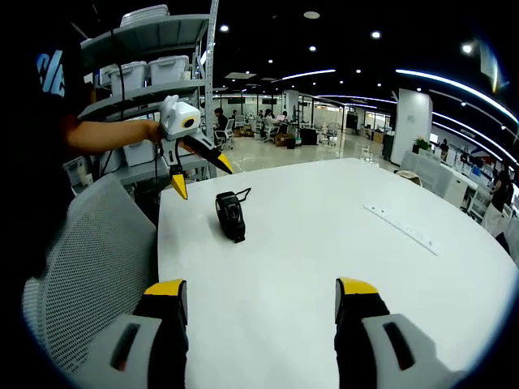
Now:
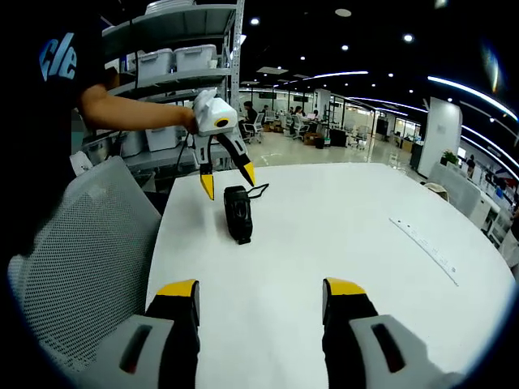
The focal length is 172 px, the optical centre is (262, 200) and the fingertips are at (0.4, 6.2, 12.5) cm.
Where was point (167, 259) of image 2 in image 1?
[172, 264]
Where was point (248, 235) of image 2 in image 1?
[242, 234]
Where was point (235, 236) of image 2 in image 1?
[230, 236]
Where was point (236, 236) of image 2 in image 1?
[231, 236]
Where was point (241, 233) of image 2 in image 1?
[235, 233]
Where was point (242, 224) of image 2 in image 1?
[235, 224]
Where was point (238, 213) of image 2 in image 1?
[232, 215]
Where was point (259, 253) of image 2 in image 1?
[254, 249]
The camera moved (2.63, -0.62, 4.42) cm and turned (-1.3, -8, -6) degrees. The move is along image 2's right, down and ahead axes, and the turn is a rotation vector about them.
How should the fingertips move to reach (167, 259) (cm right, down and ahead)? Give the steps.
Match in image 1: (172, 264)
Lens distortion: large, but it mostly cancels out here
Without the rotation = (172, 264) rotated by (1.3, 8, 6) degrees = (196, 248)
Parallax in x = 196 - 167 = 29 px
Pixels from centre = 196 - 262 = -66 px
Depth = (focal length * move right - pixels from centre * move ahead) / parallax = (172 * 2.63 - (-66) * 4.42) / 29 = (452.36 - (-291.72)) / 29 = 744.08 / 29 = 25.7 cm
Right of the camera ~ -16.8 cm
Down from the camera ~ 10.5 cm
From the fingertips = (right, down, depth) - fingertips = (-16.8, 10.5, 25.7) - (0.4, 6.2, 12.5) = (-17.2, 4.3, 13.2) cm
Would the fingertips close on that exact spot? no
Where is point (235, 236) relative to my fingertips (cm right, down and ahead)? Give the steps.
Match in image 1: (230, 236)
Lens distortion: small
Without the rotation = (230, 236) rotated by (1.3, 8, 6) degrees = (251, 229)
Parallax in x = 251 - 235 = 16 px
Pixels from centre = 251 - 262 = -11 px
Depth = (focal length * move right - pixels from centre * move ahead) / parallax = (172 * 2.63 - (-11) * 4.42) / 16 = (452.36 - (-48.62)) / 16 = 500.98 / 16 = 31.3 cm
Right of the camera ~ -5.1 cm
Down from the camera ~ 6.7 cm
From the fingertips = (right, down, depth) - fingertips = (-5.1, 6.7, 31.3) - (0.4, 6.2, 12.5) = (-5.5, 0.5, 18.8) cm
Would the fingertips close on that exact spot? no
